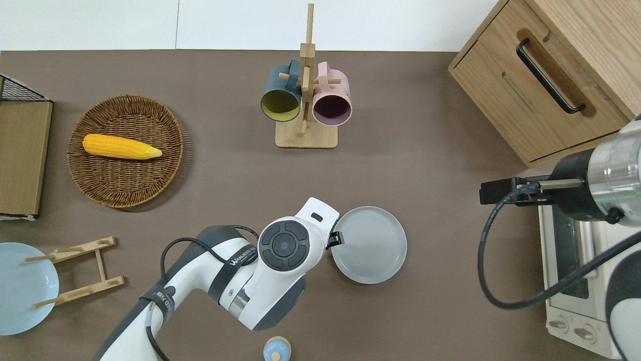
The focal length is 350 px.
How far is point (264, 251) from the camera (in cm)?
46.0
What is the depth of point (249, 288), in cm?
47.9
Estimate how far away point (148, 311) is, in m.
0.426
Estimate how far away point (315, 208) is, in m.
0.620
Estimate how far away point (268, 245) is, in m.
0.461
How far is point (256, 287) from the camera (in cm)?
47.4
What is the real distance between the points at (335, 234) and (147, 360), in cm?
39.7
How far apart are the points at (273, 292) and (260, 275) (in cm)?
3.0
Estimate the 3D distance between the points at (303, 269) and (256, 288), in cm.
6.8
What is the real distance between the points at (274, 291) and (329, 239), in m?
0.246
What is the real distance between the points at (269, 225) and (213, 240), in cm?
9.7
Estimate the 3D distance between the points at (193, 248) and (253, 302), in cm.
11.5
